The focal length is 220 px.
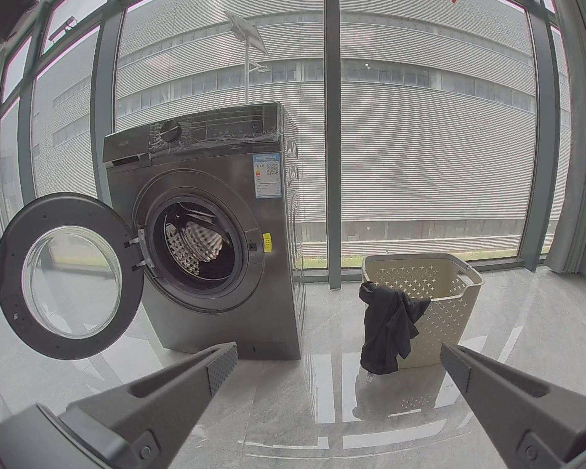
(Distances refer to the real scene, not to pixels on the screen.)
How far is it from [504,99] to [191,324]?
6.625ft

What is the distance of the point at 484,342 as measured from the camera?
0.626 m

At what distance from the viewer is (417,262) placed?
0.741 meters

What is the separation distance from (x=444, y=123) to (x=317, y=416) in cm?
145.8

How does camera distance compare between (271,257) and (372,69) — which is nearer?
(271,257)

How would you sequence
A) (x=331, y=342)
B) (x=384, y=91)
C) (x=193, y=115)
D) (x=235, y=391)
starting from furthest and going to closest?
(x=384, y=91) → (x=331, y=342) → (x=235, y=391) → (x=193, y=115)

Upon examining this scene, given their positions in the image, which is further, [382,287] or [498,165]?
[498,165]

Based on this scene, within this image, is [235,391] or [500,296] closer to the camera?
[235,391]

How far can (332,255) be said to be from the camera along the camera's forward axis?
1137 millimetres

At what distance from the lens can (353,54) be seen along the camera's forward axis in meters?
0.895

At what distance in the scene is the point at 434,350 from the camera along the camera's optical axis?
1.924 feet

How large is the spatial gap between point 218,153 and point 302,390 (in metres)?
0.748

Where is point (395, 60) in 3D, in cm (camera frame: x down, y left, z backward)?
(-92.5, -49.9, -87.4)

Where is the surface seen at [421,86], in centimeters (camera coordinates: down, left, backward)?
(-80.6, -65.4, -90.4)

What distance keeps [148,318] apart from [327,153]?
103.1 centimetres

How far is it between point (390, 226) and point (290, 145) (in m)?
0.821

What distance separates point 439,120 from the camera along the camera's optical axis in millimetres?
947

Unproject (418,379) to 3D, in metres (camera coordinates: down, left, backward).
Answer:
(0.500, -0.406, -0.576)

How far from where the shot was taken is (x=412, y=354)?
60.1 centimetres

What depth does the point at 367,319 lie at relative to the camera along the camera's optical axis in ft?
1.888

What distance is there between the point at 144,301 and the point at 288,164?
717 millimetres

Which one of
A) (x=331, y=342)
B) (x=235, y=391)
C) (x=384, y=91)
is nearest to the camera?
(x=235, y=391)

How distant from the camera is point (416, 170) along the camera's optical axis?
3.463 ft
